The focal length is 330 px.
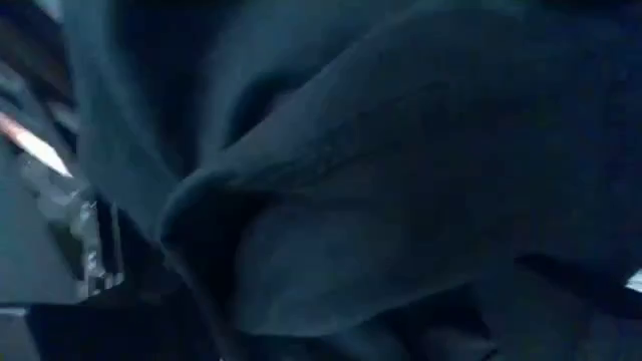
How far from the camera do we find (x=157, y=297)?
60mm

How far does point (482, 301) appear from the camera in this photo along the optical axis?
89 millimetres

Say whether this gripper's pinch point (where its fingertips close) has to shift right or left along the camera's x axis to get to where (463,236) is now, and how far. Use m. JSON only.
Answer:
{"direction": "right", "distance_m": 0.025}

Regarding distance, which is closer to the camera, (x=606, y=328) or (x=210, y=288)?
(x=606, y=328)

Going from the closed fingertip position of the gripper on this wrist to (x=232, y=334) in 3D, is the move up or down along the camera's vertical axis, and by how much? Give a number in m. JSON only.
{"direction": "down", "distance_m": 0.023}

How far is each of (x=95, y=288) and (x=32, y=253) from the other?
22mm

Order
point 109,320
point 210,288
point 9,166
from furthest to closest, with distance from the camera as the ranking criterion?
point 9,166 → point 210,288 → point 109,320

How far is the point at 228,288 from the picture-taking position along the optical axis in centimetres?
8.5

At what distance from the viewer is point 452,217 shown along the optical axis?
7.9 centimetres

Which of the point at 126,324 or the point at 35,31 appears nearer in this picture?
the point at 126,324

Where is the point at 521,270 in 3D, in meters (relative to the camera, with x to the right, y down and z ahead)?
(0.047, 0.020, 0.076)

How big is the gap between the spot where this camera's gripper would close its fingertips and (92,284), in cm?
9.2

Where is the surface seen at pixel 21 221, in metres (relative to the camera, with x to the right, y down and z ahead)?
(-0.095, 0.012, 0.101)

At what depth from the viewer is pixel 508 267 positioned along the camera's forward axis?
0.078 meters

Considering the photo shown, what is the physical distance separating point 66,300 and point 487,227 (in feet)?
0.435

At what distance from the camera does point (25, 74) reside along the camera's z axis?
0.108 meters

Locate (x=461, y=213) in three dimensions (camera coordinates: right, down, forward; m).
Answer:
(0.034, 0.007, 0.079)

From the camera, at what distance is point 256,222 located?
8.8cm

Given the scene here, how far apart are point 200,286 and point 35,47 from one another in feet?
0.348

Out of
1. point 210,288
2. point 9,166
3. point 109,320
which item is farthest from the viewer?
point 9,166

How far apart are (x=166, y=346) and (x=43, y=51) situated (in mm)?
113

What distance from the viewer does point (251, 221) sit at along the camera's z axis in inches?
3.48

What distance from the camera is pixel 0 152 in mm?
97

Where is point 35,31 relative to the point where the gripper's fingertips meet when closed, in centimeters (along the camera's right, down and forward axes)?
(-10.8, -7.1, 0.0)

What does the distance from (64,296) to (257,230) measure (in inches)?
2.98

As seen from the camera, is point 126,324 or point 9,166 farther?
point 9,166
